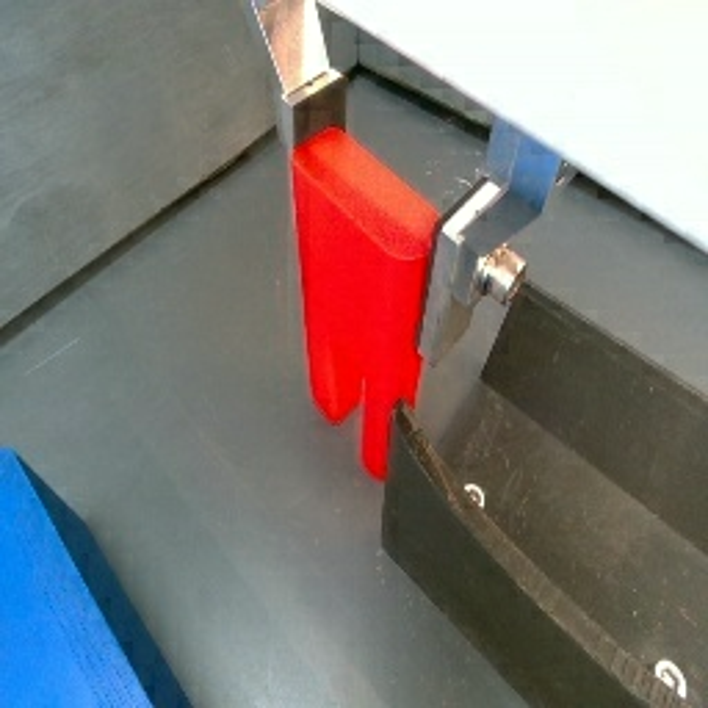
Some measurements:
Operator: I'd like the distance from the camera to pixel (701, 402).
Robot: Approximately 163 mm
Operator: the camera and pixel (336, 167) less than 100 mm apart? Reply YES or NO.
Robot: NO
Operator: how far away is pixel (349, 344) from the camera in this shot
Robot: Approximately 164 mm
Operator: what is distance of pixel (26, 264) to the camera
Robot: Approximately 238 mm
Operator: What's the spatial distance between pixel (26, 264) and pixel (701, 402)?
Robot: Approximately 326 mm
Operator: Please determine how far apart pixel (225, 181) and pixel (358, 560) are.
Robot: Approximately 217 mm
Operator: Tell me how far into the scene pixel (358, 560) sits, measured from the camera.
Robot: Approximately 176 mm
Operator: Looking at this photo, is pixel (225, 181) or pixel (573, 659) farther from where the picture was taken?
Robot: Pixel (225, 181)
